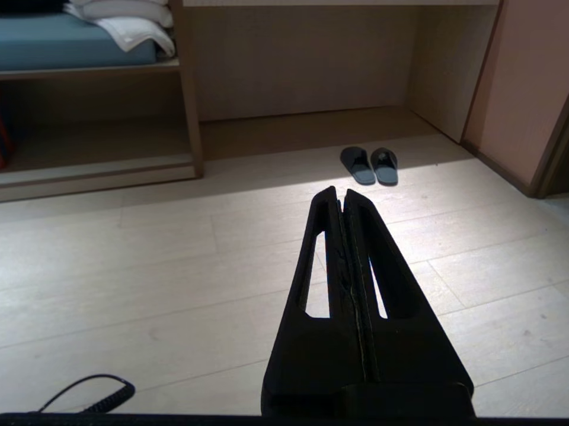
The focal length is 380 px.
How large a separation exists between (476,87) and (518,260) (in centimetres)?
83.8

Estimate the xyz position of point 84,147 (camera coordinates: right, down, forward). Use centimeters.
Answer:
(-76.7, -25.3, 152.6)

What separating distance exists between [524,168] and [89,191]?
1625 millimetres

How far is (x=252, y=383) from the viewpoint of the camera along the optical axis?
811 mm

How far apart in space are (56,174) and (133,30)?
56.5 cm

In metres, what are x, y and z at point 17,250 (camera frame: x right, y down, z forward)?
(-0.777, 0.110, 1.168)

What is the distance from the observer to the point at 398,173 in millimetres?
1530

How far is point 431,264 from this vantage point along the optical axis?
1101 millimetres

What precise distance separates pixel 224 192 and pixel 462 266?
2.767ft

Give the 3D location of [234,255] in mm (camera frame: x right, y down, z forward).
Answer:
(-145, 125, 1146)

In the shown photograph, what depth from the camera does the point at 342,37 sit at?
1.844 meters

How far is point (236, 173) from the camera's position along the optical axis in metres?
1.534

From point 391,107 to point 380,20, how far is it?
457 mm

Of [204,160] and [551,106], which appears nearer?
[551,106]

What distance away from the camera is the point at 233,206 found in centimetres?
134.6

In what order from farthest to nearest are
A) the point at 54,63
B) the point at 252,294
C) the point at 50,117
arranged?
1. the point at 50,117
2. the point at 54,63
3. the point at 252,294

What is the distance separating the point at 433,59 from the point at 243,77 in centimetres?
92.6

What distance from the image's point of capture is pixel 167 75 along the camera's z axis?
5.576 ft

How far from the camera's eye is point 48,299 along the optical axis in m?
1.015

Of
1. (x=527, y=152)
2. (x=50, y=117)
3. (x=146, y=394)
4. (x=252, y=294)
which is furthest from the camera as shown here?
(x=50, y=117)

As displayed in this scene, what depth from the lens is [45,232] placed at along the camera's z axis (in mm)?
1233

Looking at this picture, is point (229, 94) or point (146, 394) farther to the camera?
point (229, 94)

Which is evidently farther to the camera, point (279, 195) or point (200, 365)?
point (279, 195)
